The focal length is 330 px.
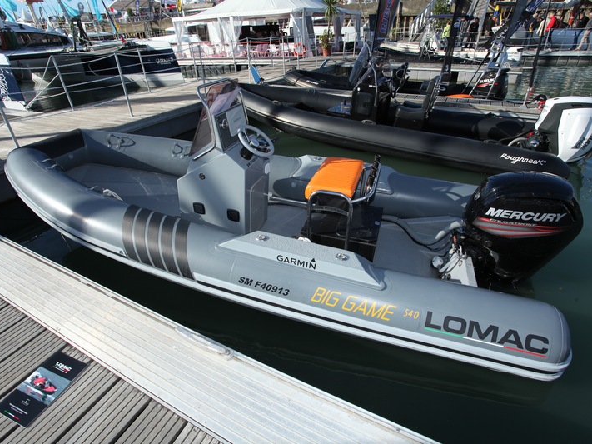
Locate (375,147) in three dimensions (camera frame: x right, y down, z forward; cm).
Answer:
(129, -121, 528)

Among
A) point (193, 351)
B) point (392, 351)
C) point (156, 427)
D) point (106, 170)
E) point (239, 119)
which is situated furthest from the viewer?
point (106, 170)

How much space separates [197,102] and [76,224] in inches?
198

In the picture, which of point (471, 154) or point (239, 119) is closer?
point (239, 119)

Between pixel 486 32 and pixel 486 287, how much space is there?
21.4 m

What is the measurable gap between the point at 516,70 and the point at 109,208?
48.0 ft

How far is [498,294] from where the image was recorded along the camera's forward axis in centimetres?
205

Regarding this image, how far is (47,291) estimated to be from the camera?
242cm

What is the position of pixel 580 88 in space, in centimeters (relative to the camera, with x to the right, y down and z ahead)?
(975, -456, 1108)

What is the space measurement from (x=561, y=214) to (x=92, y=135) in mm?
4900

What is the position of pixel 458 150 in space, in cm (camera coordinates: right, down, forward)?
(237, -104, 475)

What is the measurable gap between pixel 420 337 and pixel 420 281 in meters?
0.36

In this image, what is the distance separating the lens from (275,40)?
17111 millimetres

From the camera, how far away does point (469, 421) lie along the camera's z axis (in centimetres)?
200

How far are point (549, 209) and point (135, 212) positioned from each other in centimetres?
300

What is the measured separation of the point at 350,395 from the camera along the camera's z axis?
2.17 meters

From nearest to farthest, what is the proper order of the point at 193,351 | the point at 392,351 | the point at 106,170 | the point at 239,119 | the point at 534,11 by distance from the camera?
the point at 193,351 → the point at 392,351 → the point at 239,119 → the point at 106,170 → the point at 534,11

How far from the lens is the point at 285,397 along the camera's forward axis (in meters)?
1.72

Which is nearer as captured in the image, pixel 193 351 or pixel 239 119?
pixel 193 351

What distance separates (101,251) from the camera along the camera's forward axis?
2880mm

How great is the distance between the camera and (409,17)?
92.1 feet

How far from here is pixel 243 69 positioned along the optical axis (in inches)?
537

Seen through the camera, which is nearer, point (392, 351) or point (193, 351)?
point (193, 351)
